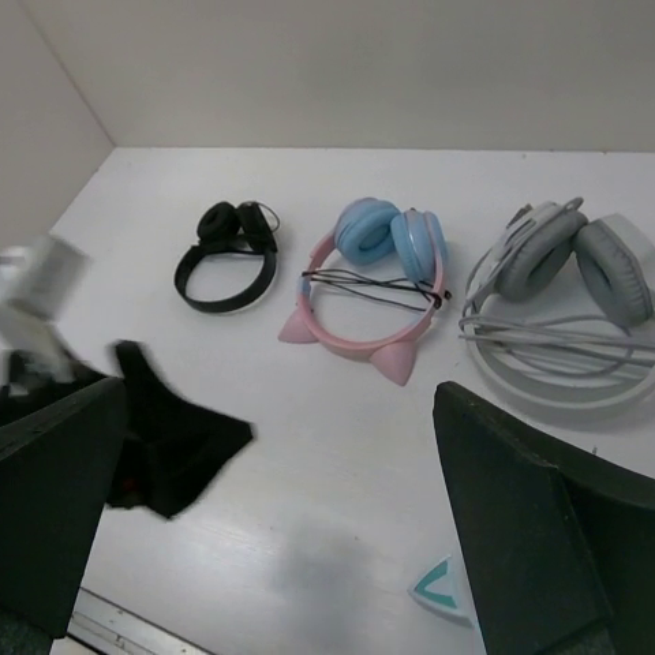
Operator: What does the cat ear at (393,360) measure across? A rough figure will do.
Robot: 5 cm
